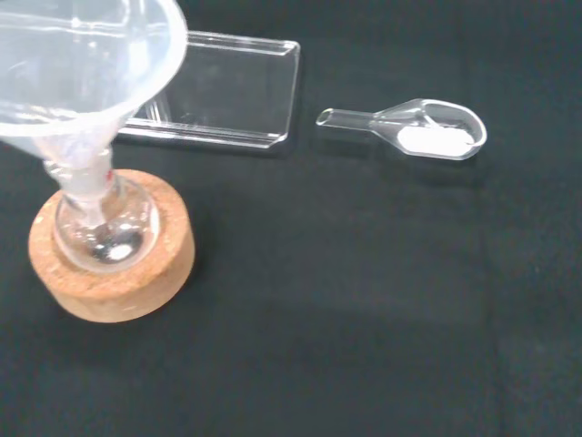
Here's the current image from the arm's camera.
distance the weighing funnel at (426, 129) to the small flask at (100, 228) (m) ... 0.215
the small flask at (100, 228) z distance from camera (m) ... 0.263
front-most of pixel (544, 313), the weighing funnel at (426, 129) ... pixel (544, 313)
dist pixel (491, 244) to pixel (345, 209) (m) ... 0.088
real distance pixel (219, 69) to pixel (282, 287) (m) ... 0.180
